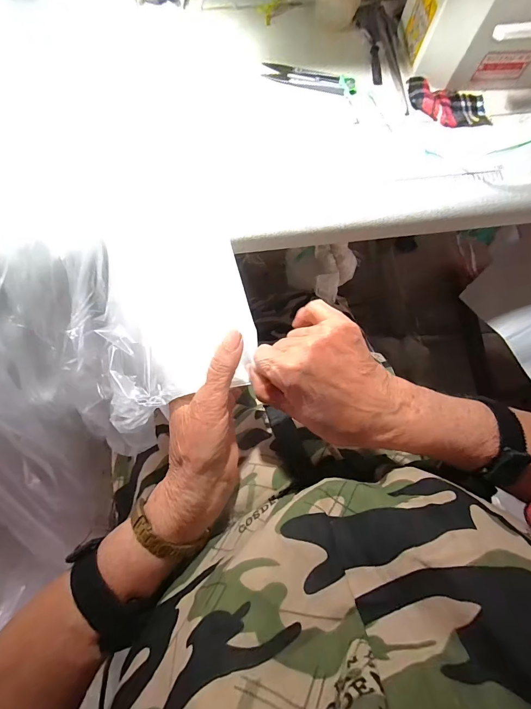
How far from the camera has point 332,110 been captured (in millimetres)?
351

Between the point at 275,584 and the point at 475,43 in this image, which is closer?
the point at 275,584

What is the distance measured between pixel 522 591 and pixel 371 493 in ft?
0.273

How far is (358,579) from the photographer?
0.195 meters

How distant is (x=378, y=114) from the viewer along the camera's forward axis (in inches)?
13.86

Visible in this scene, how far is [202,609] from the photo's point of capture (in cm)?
18.8

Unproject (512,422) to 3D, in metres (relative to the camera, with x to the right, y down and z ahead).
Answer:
(0.190, 0.052, 0.259)

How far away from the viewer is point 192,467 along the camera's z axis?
0.232m

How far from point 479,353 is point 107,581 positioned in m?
0.994

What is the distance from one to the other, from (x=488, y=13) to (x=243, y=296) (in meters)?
0.327

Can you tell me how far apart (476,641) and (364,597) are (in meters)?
0.054

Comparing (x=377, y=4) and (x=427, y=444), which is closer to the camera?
(x=427, y=444)

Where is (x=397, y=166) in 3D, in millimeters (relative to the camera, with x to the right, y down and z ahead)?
(135, -193, 345)

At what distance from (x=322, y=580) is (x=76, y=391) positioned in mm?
227

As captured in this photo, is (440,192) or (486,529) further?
(440,192)

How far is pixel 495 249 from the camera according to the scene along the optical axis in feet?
1.927

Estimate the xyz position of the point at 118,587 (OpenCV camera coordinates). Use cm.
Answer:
(-9.5, 15.1, 21.8)

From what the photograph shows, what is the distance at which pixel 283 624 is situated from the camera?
0.594ft

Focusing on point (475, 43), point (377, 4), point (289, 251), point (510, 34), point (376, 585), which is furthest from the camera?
point (289, 251)

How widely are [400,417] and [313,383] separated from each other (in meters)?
0.069

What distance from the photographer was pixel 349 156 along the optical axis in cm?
35.5

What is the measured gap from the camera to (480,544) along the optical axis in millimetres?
181

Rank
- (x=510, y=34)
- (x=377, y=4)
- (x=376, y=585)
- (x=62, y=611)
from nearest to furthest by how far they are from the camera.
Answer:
(x=376, y=585) → (x=62, y=611) → (x=510, y=34) → (x=377, y=4)
